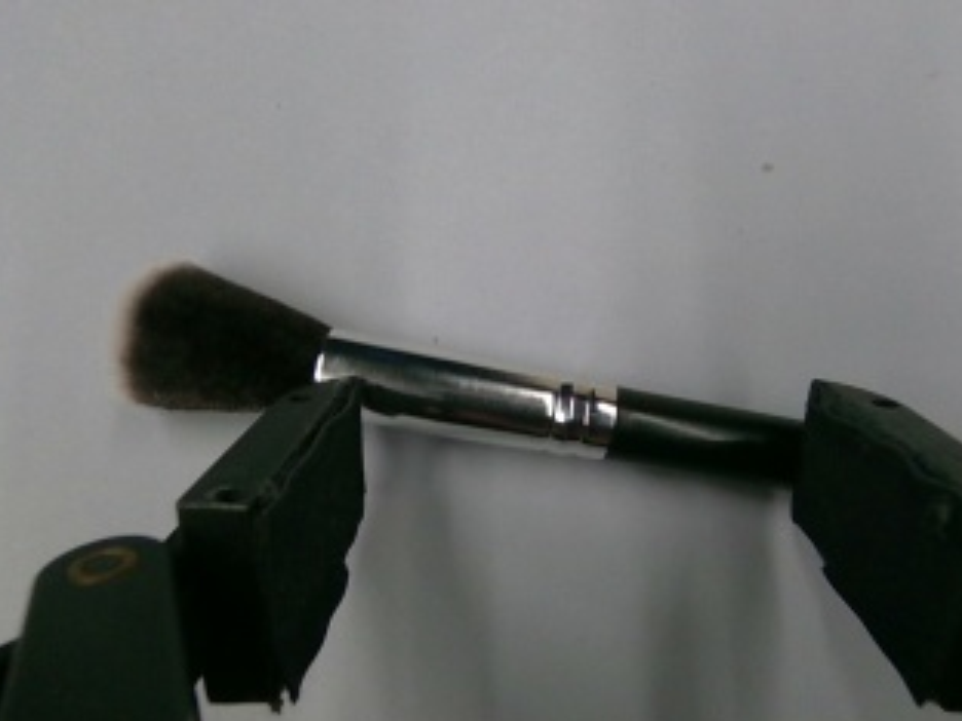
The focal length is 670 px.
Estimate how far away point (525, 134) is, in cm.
12.6
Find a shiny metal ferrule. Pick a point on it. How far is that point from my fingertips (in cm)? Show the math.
Where the fingertips would meet: at (566, 408), depth ~ 11.2 cm
Shiny metal ferrule: at (436, 392), depth ~ 9.3 cm
Ahead = object depth - fingertip depth = 9.3 - 11.2 = -1.9 cm
Right of the fingertips ~ -2.0 cm
Down from the fingertips ~ -0.3 cm
Total distance = sqrt(ahead**2 + right**2 + down**2) = sqrt((-1.9)**2 + (-2.0)**2 + (-0.3)**2) = 2.8 cm
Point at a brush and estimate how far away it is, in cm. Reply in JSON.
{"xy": [226, 346], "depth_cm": 10.0}
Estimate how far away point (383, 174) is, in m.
0.122
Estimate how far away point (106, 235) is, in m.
0.116
